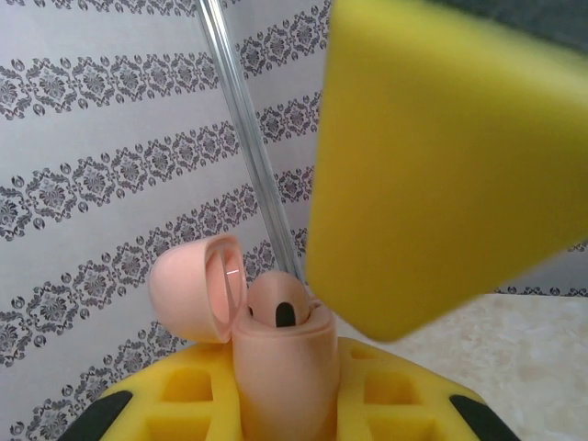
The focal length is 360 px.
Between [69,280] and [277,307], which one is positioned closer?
[277,307]

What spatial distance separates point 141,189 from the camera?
575 millimetres

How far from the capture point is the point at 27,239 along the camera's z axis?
442 millimetres

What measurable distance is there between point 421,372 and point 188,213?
61.5 cm

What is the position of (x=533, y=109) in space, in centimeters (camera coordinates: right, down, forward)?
(2.1, -1.0, 3.1)

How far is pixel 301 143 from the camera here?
2.373 feet

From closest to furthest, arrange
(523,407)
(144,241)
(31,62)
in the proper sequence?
(523,407) < (31,62) < (144,241)

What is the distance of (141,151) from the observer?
0.58 m

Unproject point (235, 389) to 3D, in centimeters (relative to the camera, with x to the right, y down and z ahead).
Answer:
(-0.9, 2.9, 6.3)

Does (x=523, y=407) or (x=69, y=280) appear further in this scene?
(x=69, y=280)

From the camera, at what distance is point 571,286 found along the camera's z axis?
22.26 inches

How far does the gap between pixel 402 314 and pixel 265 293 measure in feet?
0.09

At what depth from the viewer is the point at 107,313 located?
1.689ft

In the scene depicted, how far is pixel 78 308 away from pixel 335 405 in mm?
518

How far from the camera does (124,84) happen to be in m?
0.56

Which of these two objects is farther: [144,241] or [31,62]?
[144,241]

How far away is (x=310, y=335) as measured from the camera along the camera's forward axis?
60 millimetres

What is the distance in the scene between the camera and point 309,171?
739mm

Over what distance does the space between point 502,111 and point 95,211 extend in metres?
0.56

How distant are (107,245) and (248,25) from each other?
18.76 inches

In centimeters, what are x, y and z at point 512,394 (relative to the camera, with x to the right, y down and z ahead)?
(24.5, 18.7, 39.1)

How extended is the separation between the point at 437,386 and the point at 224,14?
78.3cm

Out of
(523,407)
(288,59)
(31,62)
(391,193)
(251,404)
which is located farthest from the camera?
(288,59)
